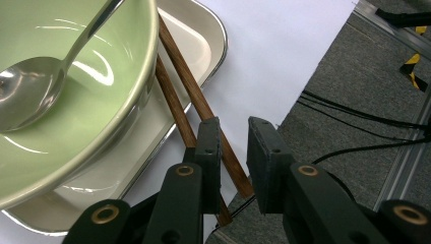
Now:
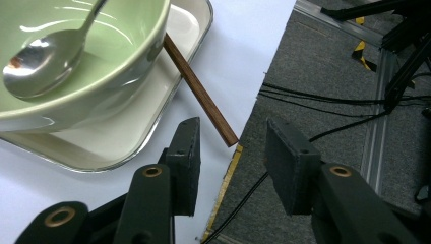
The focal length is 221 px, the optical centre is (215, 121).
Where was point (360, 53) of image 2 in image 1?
[411, 67]
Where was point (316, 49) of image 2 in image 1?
[360, 56]
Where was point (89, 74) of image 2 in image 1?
[72, 108]
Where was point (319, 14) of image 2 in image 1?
[373, 16]
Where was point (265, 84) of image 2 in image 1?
hidden
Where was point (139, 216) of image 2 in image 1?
on the gripper
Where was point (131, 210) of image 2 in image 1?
on the gripper
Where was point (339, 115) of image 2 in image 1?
[368, 133]
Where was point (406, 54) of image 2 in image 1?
out of view
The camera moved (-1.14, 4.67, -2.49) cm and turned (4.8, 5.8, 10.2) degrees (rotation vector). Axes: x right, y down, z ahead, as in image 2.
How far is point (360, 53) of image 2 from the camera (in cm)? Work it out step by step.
Match in image 1: (411, 67)
Lens distortion: small
Corrected for the turn = (411, 67) rotated by (-4.8, -5.8, -10.2) degrees = (361, 61)
Disparity in y = 61 - 53 = 8 px, too small to triangulate
Estimated depth: about 105.6 cm
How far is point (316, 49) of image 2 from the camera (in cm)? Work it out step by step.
Match in image 1: (360, 56)
Lens distortion: small
Corrected for the turn = (360, 56) rotated by (-4.8, -5.8, -10.2) degrees = (316, 58)
Disparity in y = 58 - 49 = 9 px, too small to triangulate
Estimated depth: about 102.7 cm
